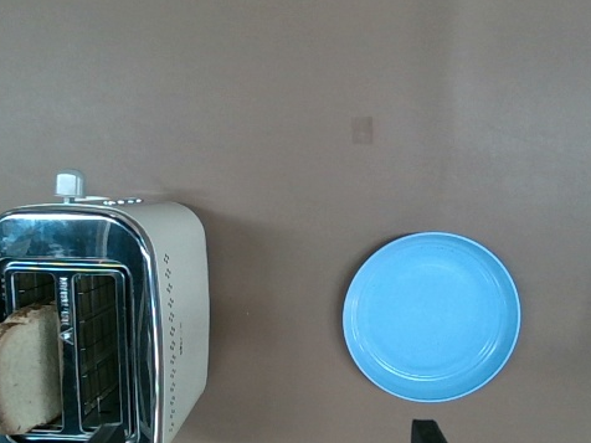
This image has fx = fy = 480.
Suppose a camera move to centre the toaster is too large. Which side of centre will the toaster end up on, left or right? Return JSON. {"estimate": "right"}
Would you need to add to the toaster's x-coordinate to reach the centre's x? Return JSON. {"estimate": "yes"}
